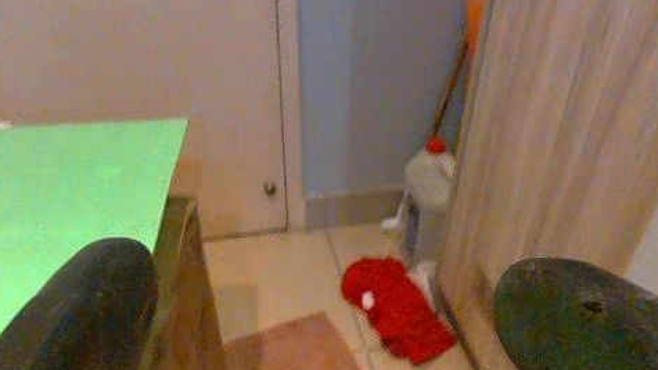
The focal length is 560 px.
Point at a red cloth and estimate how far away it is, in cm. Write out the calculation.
Pixel: (403, 318)
Opposite edges: (373, 326), (420, 291)
Size in the image = sqrt((420 - 373)**2 + (326 - 291)**2) = 59 px
Real size ~ 11.0 cm
Distance = focal length * real size / size in the image = 560 * 11.0 / 59 = 104.4 cm
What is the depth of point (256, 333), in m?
1.036
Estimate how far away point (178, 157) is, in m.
0.559
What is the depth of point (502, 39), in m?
0.701
